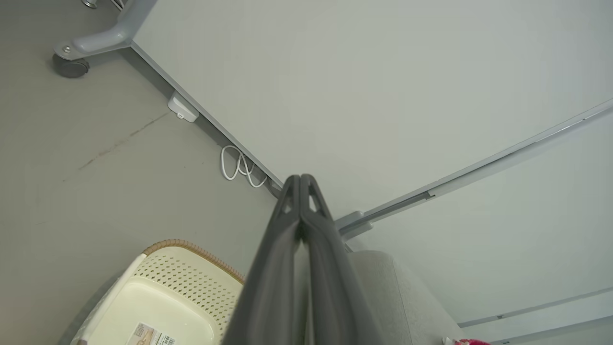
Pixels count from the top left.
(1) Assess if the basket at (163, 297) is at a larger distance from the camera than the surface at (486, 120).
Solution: no
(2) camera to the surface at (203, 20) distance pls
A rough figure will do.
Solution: Maybe 59 cm.
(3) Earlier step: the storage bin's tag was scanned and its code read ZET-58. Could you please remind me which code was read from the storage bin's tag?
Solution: The code read from the tag was ZET-58.
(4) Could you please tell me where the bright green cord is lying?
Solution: The cord is white, not green; it's on the floor.
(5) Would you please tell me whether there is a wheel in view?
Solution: Yes, at the upper left.
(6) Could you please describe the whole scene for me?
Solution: The gripper's dark grey fingers point over a grey floor, with a cream basket at the lower left. Large pale panels with grey frames fill much of the upper and right side, and a wheeled leg stands at the upper left. A white cord lies on the floor near the edge of a panel, and part of a grey object shows behind the gripper.
